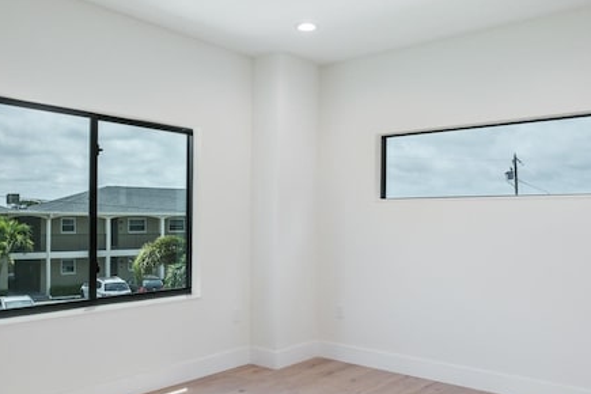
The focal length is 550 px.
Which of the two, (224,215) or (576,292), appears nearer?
(576,292)

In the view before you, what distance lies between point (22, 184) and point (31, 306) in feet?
2.51

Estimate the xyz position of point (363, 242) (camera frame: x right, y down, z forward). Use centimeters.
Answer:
(59, 40, 478)

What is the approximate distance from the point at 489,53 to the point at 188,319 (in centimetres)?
304

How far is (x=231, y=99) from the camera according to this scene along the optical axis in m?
4.66

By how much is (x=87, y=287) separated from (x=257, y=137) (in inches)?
76.0

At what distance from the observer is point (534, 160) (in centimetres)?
406

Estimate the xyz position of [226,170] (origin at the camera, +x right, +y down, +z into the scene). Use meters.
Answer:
(-0.58, -0.22, 4.58)

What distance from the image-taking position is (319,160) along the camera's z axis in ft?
16.7

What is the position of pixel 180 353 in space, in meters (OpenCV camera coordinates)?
(-0.88, 1.20, 4.11)

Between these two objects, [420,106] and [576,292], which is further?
[420,106]

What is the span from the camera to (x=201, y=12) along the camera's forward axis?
3849 millimetres

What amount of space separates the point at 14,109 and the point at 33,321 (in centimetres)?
130

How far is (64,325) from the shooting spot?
3.40 m

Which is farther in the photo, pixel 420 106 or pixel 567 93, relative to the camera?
pixel 420 106

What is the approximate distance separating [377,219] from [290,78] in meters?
1.43

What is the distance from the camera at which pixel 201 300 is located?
4.31m

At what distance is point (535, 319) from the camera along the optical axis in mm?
3861

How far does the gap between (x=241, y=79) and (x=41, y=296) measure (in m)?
2.42

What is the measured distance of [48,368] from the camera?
10.8ft

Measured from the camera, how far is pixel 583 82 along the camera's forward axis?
3.78 meters
